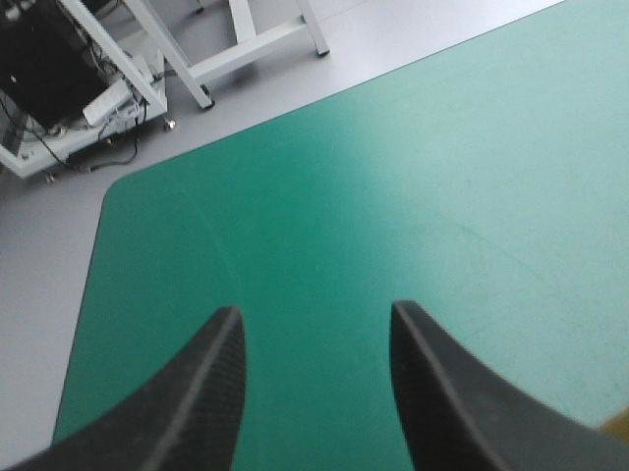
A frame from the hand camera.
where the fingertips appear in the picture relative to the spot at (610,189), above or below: below
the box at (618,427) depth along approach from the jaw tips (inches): 5.0
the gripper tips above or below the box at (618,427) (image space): above
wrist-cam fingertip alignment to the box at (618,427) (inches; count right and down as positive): [+7.3, +6.1]
